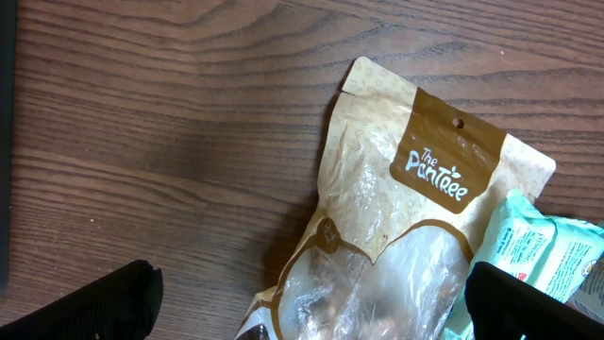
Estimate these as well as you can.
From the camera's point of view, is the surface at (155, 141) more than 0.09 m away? yes
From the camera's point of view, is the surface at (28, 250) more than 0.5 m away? no
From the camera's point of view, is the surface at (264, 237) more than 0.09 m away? yes
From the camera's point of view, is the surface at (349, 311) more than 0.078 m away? yes
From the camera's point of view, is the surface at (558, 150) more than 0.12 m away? yes
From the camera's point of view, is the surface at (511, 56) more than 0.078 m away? yes
